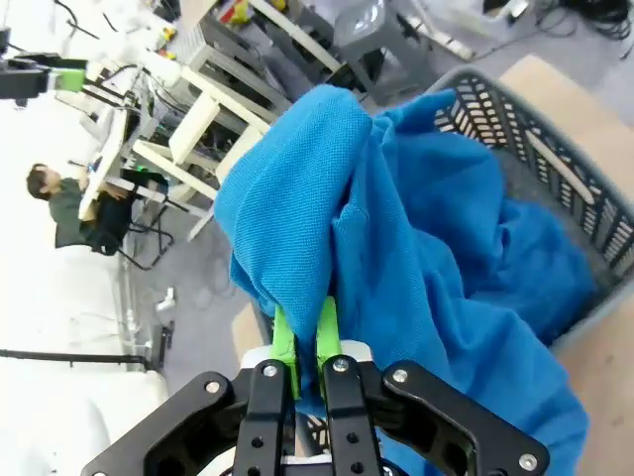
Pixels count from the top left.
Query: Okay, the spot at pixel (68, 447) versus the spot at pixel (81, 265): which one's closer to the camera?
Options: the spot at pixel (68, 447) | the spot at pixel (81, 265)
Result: the spot at pixel (68, 447)
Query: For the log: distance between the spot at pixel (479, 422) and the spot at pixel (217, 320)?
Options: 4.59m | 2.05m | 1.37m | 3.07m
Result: 2.05m
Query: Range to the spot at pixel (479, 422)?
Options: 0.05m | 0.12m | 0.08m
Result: 0.08m
